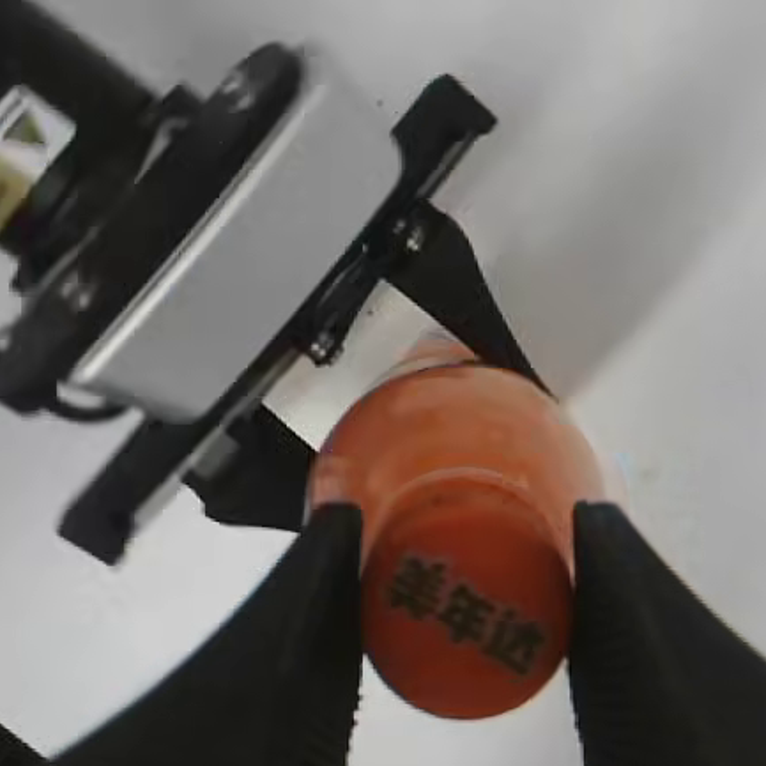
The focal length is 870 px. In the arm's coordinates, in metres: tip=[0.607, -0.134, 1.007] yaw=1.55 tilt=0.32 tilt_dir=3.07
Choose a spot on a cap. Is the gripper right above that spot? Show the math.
Cap: pixel (464, 609)
Going straight down, the gripper lands at: (469, 574)
Gap right in the image ≈ -0.001 m
Gap up in the image ≈ -0.002 m
Image right, in the arm's axes = (cos(yaw), sin(yaw)) = (cos(1.55), sin(1.55)) = (0.021, 1.000)
Image up, in the arm's axes = (-sin(yaw), cos(yaw)) = (-1.000, 0.021)
Move = gap right * image right + gap up * image up = -0.001 * (0.021, 1.000) + (-0.002) * (-1.000, 0.021) = (0.002, -0.001) m
New position = tip + move = (0.607, -0.134) + (0.002, -0.001) = (0.609, -0.135) m
Length of the move = sqrt(0.002^2 + (-0.001)^2) = 0.002 m
Lined up (within 0.02 m)? 0.002 < 0.02, so yes
